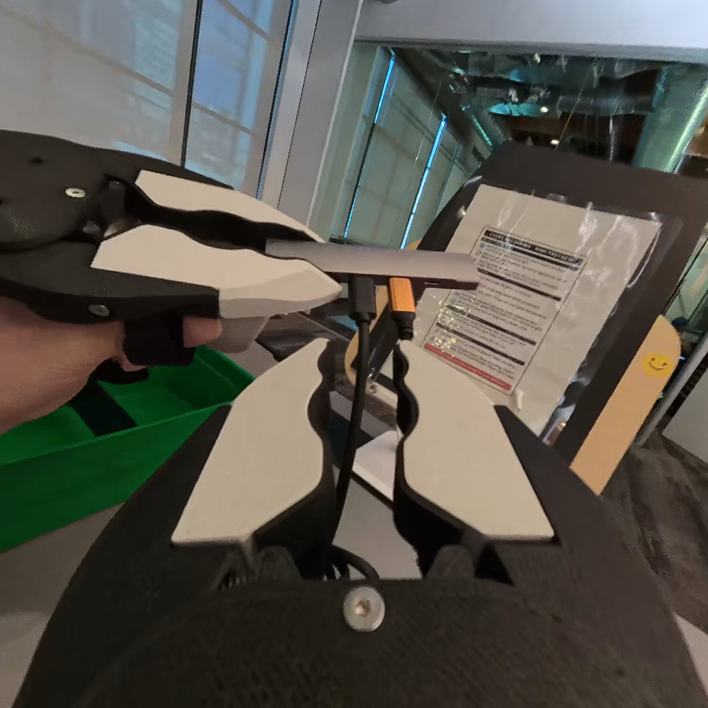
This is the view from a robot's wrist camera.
**Depth to the spot at pixel (79, 308), please. Give it in centimetres. No need to be exact.**
12

**Does the spot at pixel (385, 326) appear deeper in the image than the printed sheet at (526, 297)?**
yes

**Tell me the distance between the spot at pixel (122, 527) and the printed sheet at (526, 297). Give it in centimetres. No need to be exact.**
43

**Check whether the spot at pixel (122, 527) lies at a greater depth than the spot at pixel (579, 179).**
no

